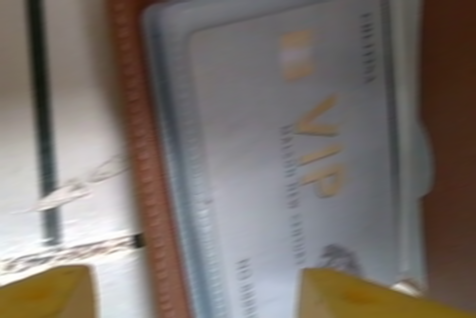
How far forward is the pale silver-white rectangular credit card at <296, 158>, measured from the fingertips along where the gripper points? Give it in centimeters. ~5.1 cm
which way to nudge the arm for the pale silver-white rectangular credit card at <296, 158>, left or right Right
